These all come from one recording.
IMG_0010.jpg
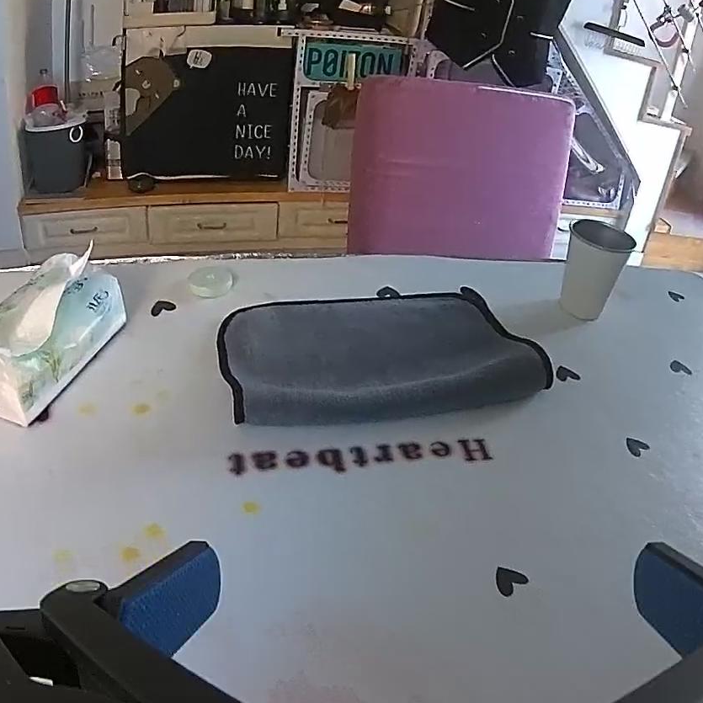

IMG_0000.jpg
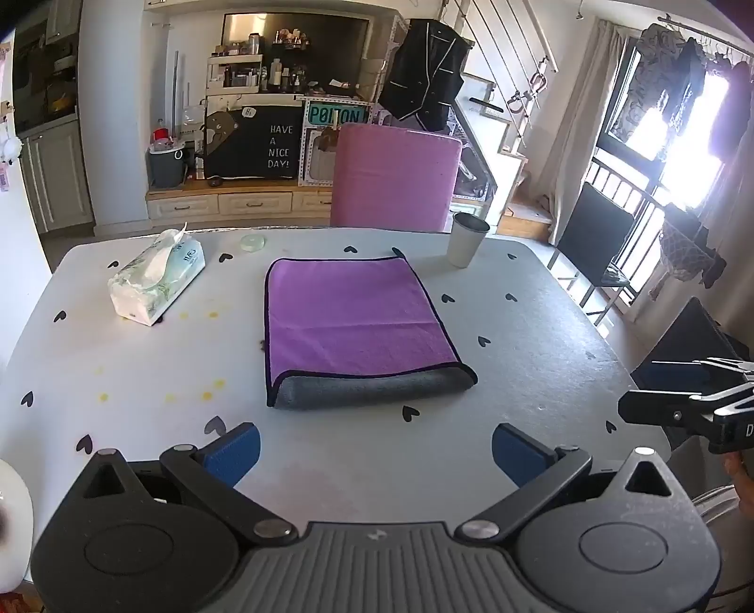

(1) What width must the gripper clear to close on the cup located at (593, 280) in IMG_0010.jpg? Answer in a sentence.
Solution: It's about 6.4 centimeters across.
